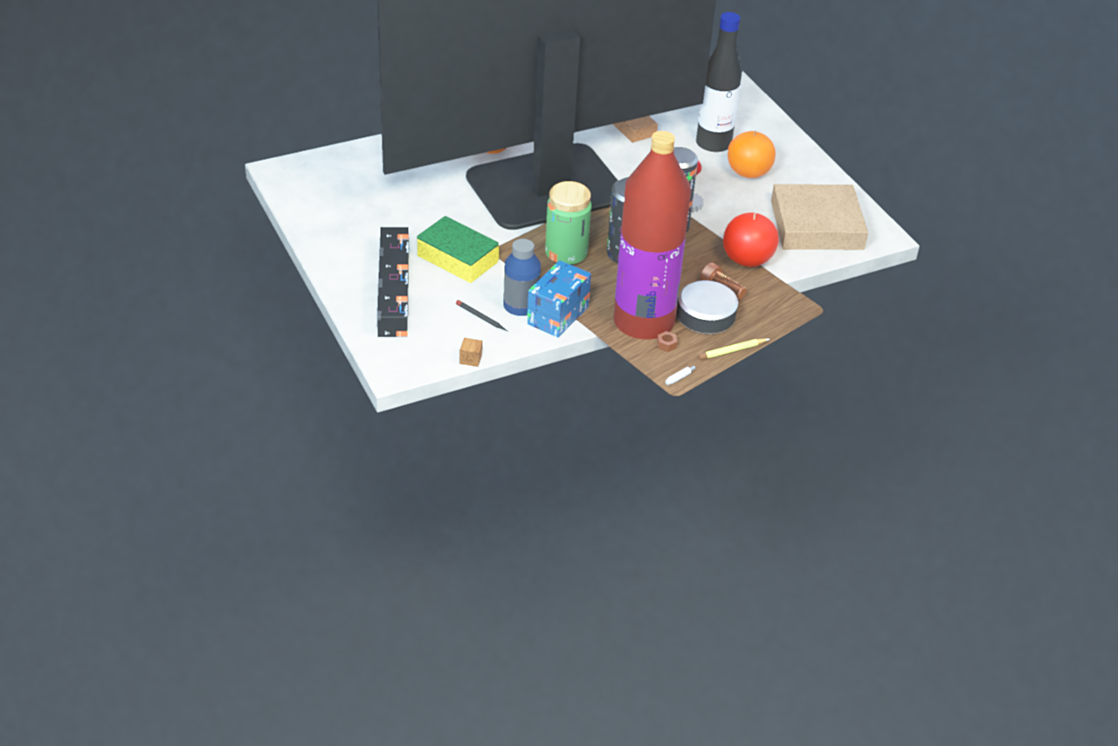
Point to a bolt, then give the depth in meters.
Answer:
(720,278), 2.349 meters

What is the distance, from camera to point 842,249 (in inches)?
96.45

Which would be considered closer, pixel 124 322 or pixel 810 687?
pixel 810 687

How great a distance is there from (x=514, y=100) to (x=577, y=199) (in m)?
0.192

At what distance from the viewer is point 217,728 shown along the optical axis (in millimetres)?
2581

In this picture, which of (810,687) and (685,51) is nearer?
(685,51)

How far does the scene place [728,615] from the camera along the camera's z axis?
2800 mm

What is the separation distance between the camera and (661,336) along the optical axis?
2262 mm

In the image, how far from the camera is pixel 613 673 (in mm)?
2697

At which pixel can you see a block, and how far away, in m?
[471, 352], 2.201 m

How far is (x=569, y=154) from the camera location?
2470mm

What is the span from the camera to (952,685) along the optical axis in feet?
8.895

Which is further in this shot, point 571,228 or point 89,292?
point 89,292

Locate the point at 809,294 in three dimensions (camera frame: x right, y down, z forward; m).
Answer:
(0.537, -0.168, 3.464)

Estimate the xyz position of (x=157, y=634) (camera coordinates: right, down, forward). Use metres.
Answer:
(-0.675, 0.440, 2.713)

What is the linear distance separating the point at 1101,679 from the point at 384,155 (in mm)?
1490

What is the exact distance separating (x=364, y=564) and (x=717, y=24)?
206.9 centimetres

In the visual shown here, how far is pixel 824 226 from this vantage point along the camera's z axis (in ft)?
7.990

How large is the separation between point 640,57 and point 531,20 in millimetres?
210
